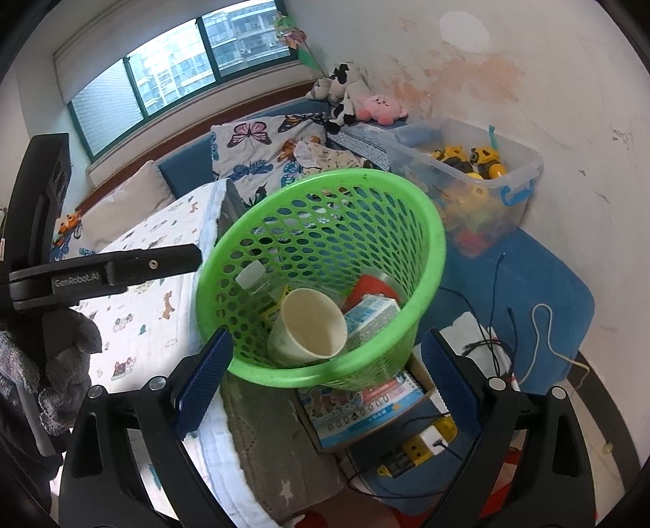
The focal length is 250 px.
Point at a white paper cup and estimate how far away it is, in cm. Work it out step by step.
Position in the image: (310, 330)
Edge pixels: (276, 319), (344, 345)
Span in pixels = √((344 - 276)² + (345 - 319)²) = 73 px
Real span ≈ 7.2 cm
Distance from the camera = focal length × real span / span in pixels = 250 × 7.2 / 73 = 24.7 cm
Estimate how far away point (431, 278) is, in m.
0.172
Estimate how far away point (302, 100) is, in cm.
116.0
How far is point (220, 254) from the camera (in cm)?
30.0
